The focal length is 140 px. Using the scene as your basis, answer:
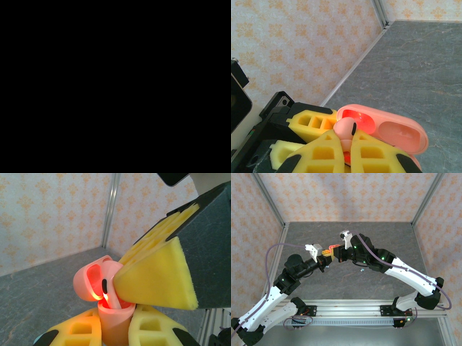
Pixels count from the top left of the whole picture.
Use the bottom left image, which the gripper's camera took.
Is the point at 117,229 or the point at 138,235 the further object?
the point at 117,229

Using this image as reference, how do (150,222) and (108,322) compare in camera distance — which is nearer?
(108,322)

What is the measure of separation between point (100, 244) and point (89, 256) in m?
0.194

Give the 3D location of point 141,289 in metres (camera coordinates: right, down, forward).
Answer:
(0.014, 0.015, 0.070)

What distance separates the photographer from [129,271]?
0.070 m

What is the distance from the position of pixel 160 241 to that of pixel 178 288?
0.025m

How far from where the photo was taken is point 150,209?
764 mm

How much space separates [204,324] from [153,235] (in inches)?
25.45

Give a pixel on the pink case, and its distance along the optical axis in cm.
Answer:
(88,283), 8.5 cm

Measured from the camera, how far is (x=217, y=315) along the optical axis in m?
0.623

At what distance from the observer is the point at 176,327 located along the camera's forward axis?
64 mm

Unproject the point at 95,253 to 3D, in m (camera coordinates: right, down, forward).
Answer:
(-0.117, -0.039, 0.891)

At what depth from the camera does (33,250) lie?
2.119ft

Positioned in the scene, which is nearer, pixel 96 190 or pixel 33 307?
pixel 33 307

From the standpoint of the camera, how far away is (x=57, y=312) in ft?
1.577

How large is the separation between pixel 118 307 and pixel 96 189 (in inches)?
31.90

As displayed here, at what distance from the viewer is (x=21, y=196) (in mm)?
519

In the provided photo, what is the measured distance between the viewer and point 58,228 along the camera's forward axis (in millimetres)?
700
